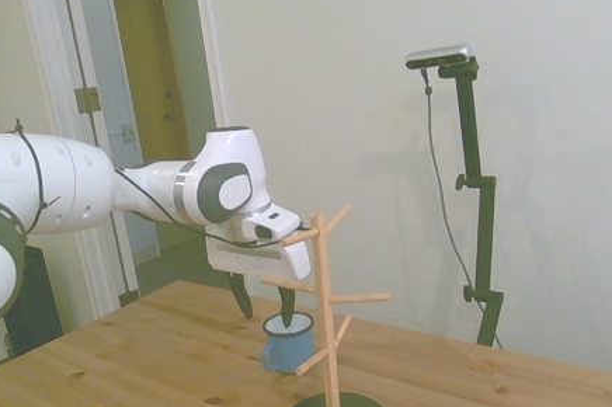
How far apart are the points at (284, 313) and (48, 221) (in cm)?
46.8
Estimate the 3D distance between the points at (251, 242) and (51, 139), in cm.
39.0
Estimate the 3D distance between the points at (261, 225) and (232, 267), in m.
0.135
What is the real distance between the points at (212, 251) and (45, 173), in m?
0.449
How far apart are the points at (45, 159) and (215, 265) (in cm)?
46.7
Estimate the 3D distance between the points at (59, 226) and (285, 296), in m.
0.427
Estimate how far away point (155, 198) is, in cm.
81.8
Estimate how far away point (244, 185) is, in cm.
81.3
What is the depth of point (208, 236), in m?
0.966
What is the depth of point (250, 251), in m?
0.919
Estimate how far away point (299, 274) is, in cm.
86.8
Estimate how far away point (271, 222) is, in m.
0.861
